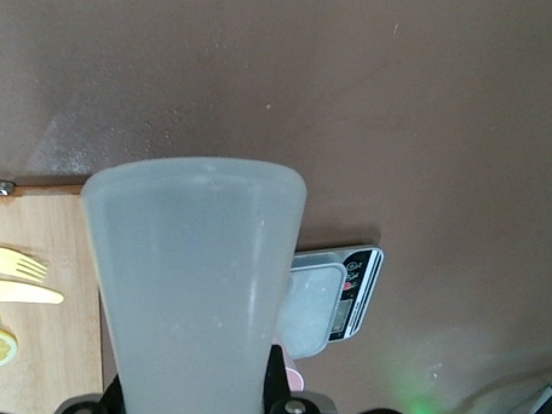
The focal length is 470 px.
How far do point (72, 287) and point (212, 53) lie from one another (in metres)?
0.240

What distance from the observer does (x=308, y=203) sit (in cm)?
47.2

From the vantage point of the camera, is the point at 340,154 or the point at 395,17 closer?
the point at 395,17

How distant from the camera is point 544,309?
759 millimetres

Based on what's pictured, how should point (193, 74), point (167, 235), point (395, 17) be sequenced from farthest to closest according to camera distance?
point (395, 17) > point (193, 74) > point (167, 235)

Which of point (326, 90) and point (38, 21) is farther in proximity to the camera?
point (326, 90)

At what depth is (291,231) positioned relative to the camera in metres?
0.137

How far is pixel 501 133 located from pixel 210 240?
463mm

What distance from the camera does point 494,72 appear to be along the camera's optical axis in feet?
1.497

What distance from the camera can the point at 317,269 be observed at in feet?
1.565

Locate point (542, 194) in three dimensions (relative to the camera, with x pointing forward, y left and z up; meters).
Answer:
(0.591, -0.321, 0.016)

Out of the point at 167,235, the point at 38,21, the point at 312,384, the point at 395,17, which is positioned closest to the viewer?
the point at 167,235

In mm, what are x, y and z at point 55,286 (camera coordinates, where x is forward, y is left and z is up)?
(403, 197, -71)

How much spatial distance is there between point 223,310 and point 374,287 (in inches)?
18.79

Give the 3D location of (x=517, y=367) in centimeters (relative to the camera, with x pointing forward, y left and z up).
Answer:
(85.2, -41.7, -27.8)

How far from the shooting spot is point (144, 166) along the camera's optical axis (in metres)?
0.134

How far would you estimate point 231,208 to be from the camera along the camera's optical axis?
13.0 centimetres

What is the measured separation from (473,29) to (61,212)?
0.386m

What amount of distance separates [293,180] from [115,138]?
10.60 inches

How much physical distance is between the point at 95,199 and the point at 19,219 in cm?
27.2

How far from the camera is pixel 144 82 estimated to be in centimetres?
34.6

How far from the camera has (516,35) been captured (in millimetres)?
441

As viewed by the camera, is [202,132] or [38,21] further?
[202,132]
